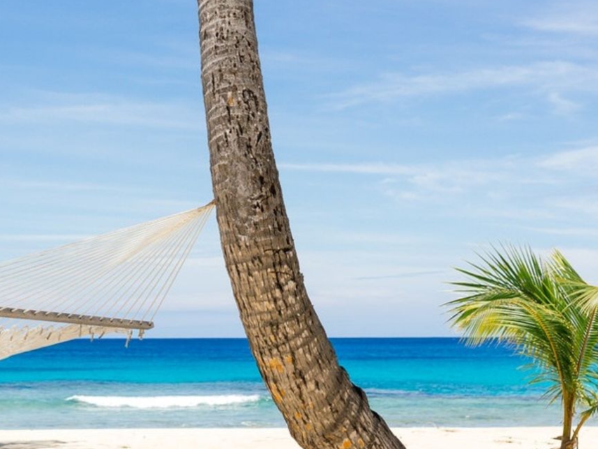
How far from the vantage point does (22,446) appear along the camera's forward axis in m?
5.87

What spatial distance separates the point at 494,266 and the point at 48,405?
9.64m

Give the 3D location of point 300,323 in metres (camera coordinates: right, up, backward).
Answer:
(0.00, -0.23, -2.39)

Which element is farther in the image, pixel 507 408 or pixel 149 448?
pixel 507 408

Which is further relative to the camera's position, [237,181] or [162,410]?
[162,410]

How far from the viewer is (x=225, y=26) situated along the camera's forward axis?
2483mm

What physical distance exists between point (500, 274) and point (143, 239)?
2441 mm

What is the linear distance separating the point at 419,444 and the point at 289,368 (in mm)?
4378

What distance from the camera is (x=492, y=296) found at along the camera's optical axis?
15.8 feet

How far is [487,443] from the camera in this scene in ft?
21.9

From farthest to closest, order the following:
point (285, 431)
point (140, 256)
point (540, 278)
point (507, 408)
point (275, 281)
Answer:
point (507, 408) → point (285, 431) → point (540, 278) → point (140, 256) → point (275, 281)

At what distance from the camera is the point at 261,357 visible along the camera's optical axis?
2425 mm

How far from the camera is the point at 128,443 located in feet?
20.7

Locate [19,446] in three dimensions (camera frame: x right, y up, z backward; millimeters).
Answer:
(-1636, -1302, -5863)

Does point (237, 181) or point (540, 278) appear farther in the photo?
point (540, 278)

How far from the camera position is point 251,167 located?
7.86 ft

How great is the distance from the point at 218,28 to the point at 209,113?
0.69 feet

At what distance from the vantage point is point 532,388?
1731 cm

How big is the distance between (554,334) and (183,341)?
39931mm

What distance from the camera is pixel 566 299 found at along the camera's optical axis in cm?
466

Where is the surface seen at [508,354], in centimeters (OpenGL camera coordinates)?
(625, -391, -3174)

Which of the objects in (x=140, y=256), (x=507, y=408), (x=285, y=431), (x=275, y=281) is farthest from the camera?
(x=507, y=408)

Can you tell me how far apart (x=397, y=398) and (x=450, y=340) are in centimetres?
2850
